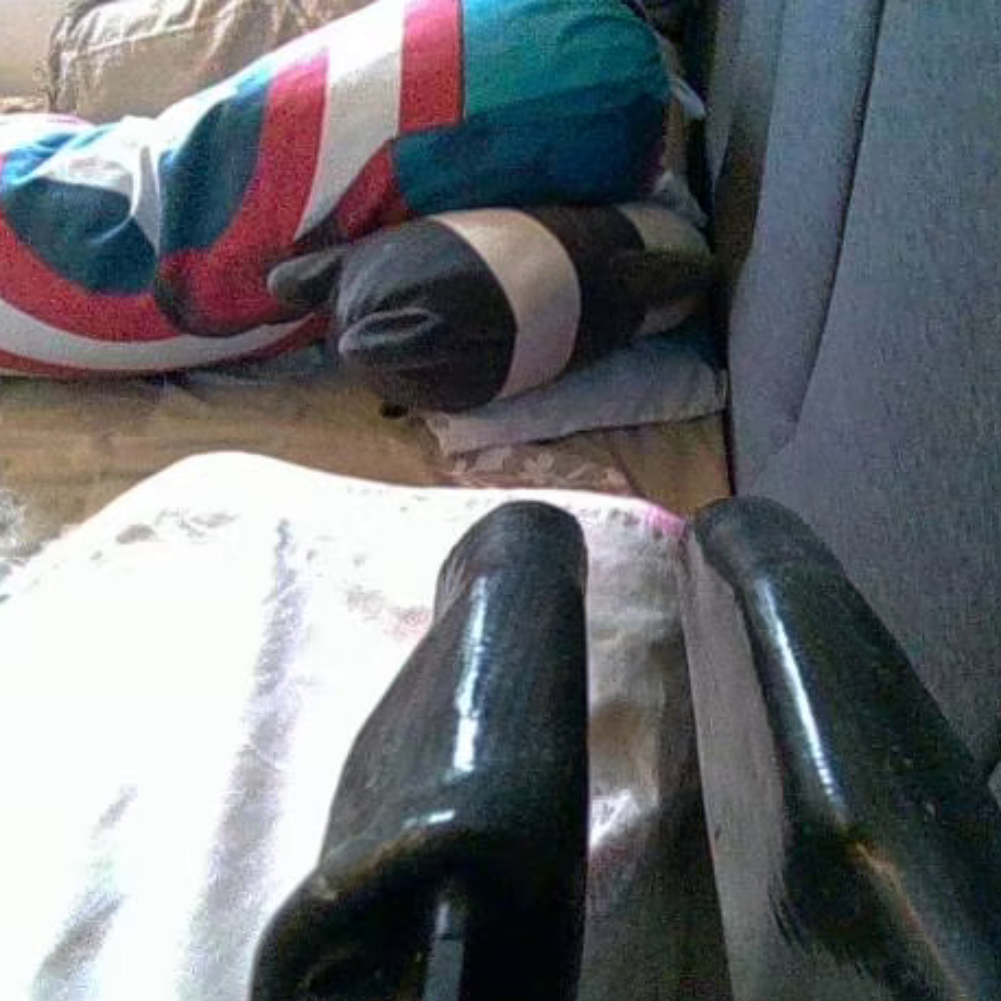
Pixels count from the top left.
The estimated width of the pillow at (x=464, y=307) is 0.133 m.
